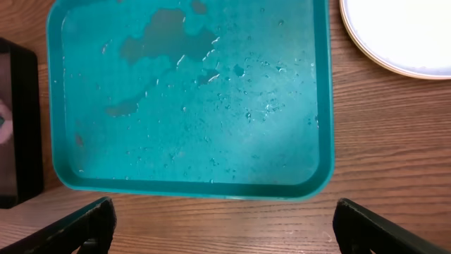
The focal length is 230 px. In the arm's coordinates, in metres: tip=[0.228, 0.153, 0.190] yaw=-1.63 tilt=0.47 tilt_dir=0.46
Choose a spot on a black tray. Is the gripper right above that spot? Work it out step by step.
Black tray: pixel (17, 127)
Going straight down, the gripper lands at: (262, 150)
Error right in the image ≈ -0.376 m
Error up in the image ≈ 0.024 m
Image right, in the arm's axes = (cos(yaw), sin(yaw)) = (cos(-1.63), sin(-1.63)) = (-0.059, -0.998)
Image up, in the arm's axes = (-sin(yaw), cos(yaw)) = (0.998, -0.059)
Move = error right × image right + error up × image up = -0.376 × (-0.059, -0.998) + 0.024 × (0.998, -0.059) = (0.046, 0.374) m
Target = tip + move = (0.228, 0.153) + (0.046, 0.374) = (0.274, 0.527) m
Length of the move = √(0.046² + 0.374²) = 0.377 m
Lined up (within 0.02 m)? 0.377 ≥ 0.02, so no
